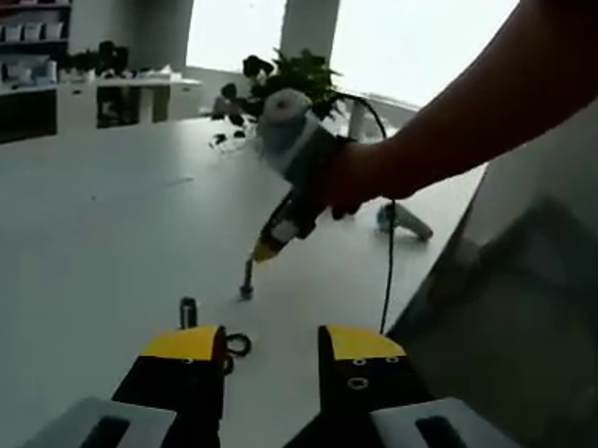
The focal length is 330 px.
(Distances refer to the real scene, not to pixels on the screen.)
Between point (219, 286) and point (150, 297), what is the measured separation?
9.9cm

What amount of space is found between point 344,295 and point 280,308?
0.105 meters

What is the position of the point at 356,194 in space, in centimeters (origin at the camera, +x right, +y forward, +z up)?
(5.6, 31.3, 2.8)

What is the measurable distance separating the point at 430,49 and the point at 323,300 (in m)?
2.516

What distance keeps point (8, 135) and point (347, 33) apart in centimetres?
453.9

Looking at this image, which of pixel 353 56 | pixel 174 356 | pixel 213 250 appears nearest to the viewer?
pixel 174 356

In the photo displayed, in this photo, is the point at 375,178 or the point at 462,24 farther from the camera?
the point at 462,24

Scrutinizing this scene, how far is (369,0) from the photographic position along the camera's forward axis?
2360mm

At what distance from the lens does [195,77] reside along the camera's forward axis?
3.950m

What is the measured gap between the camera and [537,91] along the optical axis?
162 millimetres

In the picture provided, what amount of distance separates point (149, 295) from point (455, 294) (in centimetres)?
190.2

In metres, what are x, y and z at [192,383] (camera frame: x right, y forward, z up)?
(-0.027, 0.078, -0.043)

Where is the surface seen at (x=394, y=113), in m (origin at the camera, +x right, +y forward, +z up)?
(0.802, 2.544, 0.889)

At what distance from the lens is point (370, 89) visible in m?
2.649

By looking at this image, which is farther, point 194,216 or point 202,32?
point 202,32

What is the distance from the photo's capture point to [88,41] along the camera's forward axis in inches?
155.67

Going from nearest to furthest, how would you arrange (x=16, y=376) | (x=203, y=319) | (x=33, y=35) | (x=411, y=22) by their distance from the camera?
(x=16, y=376), (x=203, y=319), (x=411, y=22), (x=33, y=35)

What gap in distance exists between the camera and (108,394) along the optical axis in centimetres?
26.1

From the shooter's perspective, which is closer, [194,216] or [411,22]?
[194,216]

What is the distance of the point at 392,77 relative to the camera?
8.201 feet

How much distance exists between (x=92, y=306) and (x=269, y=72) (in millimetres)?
951

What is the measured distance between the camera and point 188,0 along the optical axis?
12.196 feet

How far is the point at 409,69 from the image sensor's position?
2392mm
